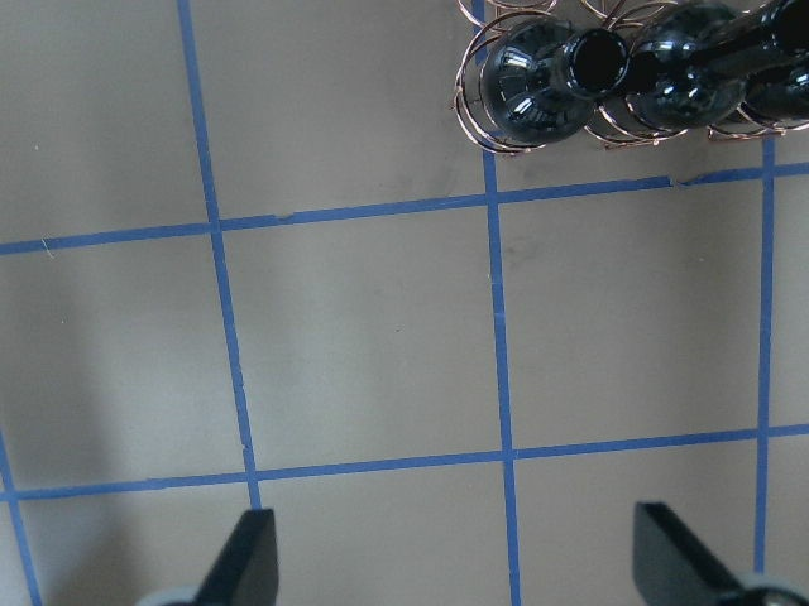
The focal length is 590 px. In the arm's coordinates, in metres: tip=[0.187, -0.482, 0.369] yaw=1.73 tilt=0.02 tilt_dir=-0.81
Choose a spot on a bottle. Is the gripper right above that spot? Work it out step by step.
Bottle: at (546, 72)
Where the gripper would land: (428, 316)
Gap right in the image: about 0.061 m
Gap up in the image: about 0.157 m
Image right, in the arm's axes = (cos(yaw), sin(yaw)) = (cos(1.73), sin(1.73)) = (-0.159, 0.987)
Image up, in the arm's axes = (-sin(yaw), cos(yaw)) = (-0.987, -0.159)
Move = gap right * image right + gap up * image up = 0.061 * (-0.159, 0.987) + 0.157 * (-0.987, -0.159) = (-0.165, 0.035) m
Goal = tip + move = (0.187, -0.482) + (-0.165, 0.035) = (0.022, -0.447) m
Distance to move = sqrt((-0.165)^2 + 0.035^2) = 0.169 m
Lined up (within 0.02 m)? 0.169 >= 0.02, so no
